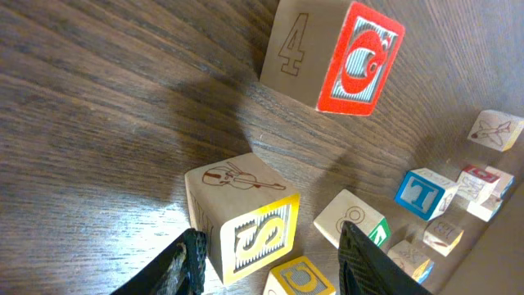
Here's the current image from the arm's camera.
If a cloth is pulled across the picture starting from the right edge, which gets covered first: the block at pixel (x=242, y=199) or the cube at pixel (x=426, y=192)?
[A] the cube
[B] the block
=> A
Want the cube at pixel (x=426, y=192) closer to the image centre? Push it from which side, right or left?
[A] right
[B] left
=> A
